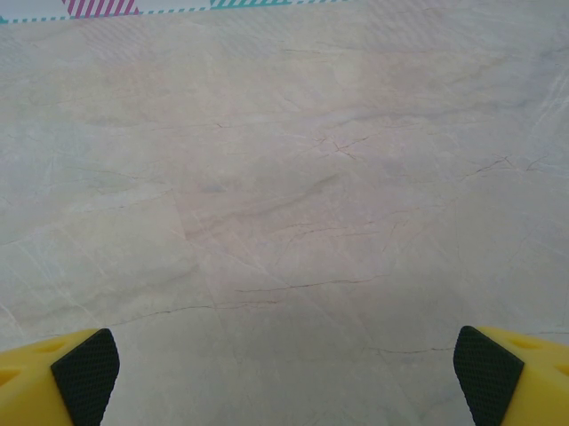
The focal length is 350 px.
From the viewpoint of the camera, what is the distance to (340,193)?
20.4cm

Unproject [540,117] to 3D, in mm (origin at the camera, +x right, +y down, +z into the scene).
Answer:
(173, -64, 230)

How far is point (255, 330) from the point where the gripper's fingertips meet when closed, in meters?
0.070

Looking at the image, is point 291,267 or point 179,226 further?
point 179,226

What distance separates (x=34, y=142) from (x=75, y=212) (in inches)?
3.56

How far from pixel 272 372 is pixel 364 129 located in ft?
0.540

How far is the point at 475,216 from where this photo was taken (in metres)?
0.187

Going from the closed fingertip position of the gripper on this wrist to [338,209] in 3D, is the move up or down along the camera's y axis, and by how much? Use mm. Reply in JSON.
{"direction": "up", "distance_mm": 38}

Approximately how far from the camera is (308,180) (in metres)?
0.212

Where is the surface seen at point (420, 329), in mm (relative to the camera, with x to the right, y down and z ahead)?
(62, 51, 154)

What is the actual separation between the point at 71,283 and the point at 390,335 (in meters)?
0.162

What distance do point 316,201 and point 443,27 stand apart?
233mm

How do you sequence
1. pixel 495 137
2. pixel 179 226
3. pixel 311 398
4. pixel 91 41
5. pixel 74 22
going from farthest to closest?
pixel 74 22
pixel 91 41
pixel 495 137
pixel 179 226
pixel 311 398

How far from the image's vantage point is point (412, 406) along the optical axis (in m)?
0.136

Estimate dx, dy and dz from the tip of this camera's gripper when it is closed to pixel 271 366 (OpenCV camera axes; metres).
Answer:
(-0.005, 0.031, 0.057)

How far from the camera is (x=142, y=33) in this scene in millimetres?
353

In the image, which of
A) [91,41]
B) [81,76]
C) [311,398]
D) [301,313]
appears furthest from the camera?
[91,41]

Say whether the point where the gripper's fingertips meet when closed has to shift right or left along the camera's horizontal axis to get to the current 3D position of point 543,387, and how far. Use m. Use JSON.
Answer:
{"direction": "right", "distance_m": 0.046}

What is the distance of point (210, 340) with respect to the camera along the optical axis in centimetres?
15.9

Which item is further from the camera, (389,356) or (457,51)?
(457,51)

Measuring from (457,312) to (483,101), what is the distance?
16.5 centimetres

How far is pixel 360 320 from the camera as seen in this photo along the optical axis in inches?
6.23

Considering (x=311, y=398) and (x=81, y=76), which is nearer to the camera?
(x=311, y=398)

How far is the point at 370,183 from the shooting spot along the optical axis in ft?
0.678

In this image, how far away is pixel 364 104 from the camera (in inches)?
9.96

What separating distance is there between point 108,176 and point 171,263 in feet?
0.287

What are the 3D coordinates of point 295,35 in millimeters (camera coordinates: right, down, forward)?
(14, -166, 322)
